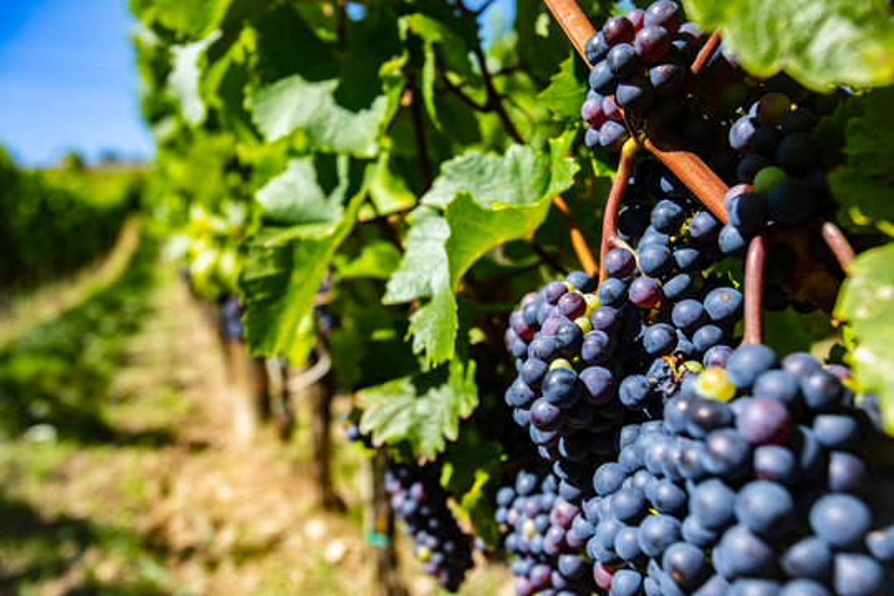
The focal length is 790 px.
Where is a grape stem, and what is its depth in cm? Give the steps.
Location: (616, 204)
Opposite edges: (600, 282), (631, 138)
Apparent span = sqrt((631 - 600)^2 + (282 - 138)^2) = 147 px
Real span: about 4.9 cm
Distance from the camera = focal length * real span / apparent span = 790 * 4.9 / 147 = 26.3 cm
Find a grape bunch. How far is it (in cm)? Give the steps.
Location: (621, 330)
Opposite edges: (542, 456), (701, 211)
Apparent span = sqrt((701 - 542)^2 + (456 - 211)^2) = 292 px
Real span: about 9.6 cm
Distance from the camera = focal length * real span / apparent span = 790 * 9.6 / 292 = 26.0 cm
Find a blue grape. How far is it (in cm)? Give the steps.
Location: (840, 520)
Opposite edges: (810, 515), (871, 523)
Apparent span = sqrt((871 - 810)^2 + (523 - 515)^2) = 62 px
Real span: about 1.5 cm
Distance from the camera = focal length * real span / apparent span = 790 * 1.5 / 62 = 19.1 cm
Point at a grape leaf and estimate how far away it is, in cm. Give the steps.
Location: (471, 230)
Opposite edges: (411, 333), (555, 139)
Apparent span = sqrt((555 - 411)^2 + (333 - 139)^2) = 242 px
Real span: about 10.2 cm
Distance from the camera = focal length * real span / apparent span = 790 * 10.2 / 242 = 33.3 cm
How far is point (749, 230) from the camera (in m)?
0.223
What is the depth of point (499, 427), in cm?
40.7
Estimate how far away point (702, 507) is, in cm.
20.4
